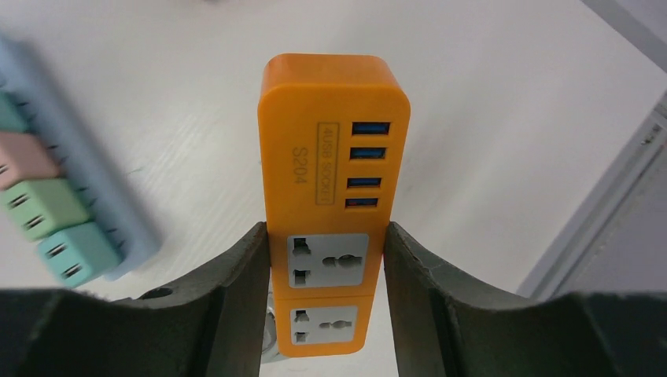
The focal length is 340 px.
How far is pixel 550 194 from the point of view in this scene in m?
0.336

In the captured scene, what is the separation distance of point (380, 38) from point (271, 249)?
0.851 ft

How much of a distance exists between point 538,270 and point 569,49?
22.2cm

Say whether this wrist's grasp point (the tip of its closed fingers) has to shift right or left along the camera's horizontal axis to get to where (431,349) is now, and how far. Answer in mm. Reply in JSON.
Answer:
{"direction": "right", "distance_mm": 23}

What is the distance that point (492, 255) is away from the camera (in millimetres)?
334

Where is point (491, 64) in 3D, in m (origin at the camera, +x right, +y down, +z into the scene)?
(0.155, -0.121, 0.328)

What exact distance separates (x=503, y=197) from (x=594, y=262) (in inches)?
5.04

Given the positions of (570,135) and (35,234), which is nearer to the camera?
(35,234)

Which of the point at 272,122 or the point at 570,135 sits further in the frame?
the point at 570,135

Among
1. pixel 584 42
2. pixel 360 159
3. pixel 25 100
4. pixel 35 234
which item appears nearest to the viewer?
pixel 360 159

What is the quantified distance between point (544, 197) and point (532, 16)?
17.8 centimetres

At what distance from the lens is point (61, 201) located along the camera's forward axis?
0.256m

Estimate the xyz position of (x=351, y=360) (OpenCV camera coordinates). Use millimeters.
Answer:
(20, 166, 329)

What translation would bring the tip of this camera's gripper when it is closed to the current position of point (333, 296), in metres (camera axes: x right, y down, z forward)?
(0.002, 0.032, 0.006)

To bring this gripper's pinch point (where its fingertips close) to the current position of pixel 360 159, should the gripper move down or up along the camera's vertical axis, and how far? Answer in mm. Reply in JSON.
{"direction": "up", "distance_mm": 27}

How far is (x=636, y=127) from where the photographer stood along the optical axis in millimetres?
341

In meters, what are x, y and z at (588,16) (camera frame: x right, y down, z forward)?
(0.257, -0.173, 0.337)

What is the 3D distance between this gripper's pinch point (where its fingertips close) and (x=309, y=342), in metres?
0.069

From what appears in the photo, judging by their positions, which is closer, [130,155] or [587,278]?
[130,155]

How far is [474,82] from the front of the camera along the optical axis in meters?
0.328

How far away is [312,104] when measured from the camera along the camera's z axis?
10.1cm

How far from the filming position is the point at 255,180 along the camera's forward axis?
31.8 cm

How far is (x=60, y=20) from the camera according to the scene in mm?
303

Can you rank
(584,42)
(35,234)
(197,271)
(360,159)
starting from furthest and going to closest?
(584,42)
(35,234)
(360,159)
(197,271)

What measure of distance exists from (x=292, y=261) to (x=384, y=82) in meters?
0.079

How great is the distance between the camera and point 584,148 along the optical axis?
337mm

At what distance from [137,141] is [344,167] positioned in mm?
270
